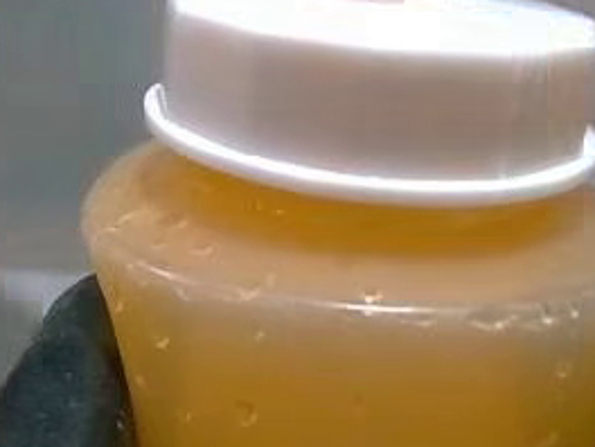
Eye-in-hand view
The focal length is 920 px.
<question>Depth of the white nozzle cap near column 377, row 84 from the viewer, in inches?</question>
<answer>2.3 inches.</answer>
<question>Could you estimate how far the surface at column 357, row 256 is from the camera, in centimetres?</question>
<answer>6.2 centimetres.</answer>
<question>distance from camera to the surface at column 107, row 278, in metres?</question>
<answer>0.069 metres.</answer>
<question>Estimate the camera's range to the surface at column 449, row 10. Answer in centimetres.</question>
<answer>6.6 centimetres.</answer>
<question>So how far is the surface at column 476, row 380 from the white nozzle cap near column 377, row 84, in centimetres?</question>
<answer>2.0 centimetres.</answer>
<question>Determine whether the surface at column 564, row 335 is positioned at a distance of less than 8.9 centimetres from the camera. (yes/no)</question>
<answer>Yes.</answer>
